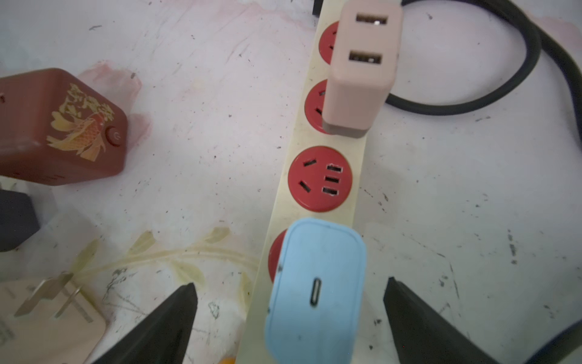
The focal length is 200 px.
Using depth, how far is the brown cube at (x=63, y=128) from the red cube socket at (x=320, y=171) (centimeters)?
16.0
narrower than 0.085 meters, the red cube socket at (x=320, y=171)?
yes
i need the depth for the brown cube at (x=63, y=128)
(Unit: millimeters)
126
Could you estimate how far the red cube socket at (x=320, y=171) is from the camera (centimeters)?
11.7
